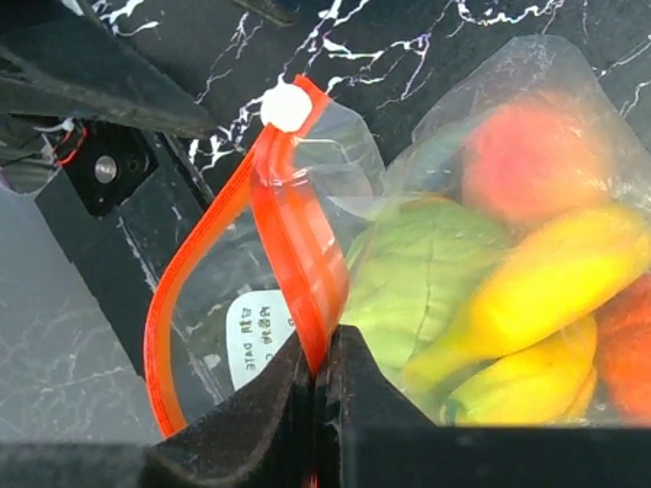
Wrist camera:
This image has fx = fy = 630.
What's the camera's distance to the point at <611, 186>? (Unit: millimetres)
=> Around 322 millimetres.
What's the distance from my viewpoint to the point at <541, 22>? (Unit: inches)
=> Around 13.8 inches.
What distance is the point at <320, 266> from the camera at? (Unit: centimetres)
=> Around 15.8 centimetres.
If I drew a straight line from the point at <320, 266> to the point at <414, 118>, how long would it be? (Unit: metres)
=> Around 0.243 metres.
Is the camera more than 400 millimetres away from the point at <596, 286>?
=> No.
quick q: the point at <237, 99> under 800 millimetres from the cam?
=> Yes.
